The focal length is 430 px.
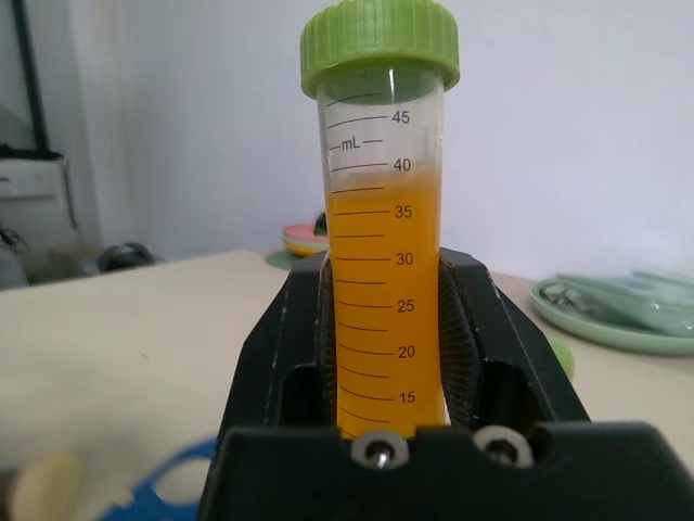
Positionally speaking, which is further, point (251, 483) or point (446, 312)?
point (446, 312)

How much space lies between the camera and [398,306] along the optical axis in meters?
0.085

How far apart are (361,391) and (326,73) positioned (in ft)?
0.208

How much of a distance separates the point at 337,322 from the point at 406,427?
0.085 ft

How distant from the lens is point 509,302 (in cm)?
7.4

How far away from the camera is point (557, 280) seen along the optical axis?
509 millimetres

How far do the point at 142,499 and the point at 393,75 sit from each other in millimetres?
177

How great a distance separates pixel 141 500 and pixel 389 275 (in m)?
0.149

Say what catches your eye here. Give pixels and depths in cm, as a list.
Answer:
- green-capped tube [382,239]: 8.2 cm

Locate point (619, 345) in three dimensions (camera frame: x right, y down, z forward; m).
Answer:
(0.266, 0.085, 0.411)

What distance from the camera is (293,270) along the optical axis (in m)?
0.087

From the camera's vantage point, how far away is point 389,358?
87 mm

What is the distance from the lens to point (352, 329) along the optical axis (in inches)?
3.49

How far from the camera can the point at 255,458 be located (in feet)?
0.180

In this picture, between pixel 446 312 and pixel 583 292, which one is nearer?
pixel 446 312

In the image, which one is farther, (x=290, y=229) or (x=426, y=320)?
(x=290, y=229)

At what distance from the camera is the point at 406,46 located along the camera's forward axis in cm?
7.1

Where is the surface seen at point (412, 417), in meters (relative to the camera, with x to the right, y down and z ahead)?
(0.014, 0.034, 0.090)
